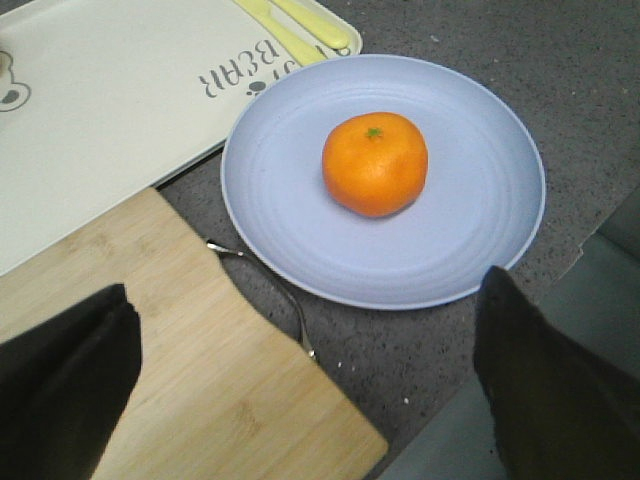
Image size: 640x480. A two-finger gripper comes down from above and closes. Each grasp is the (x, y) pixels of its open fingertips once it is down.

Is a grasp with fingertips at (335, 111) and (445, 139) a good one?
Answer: No

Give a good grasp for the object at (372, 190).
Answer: [[309, 162], [439, 179]]

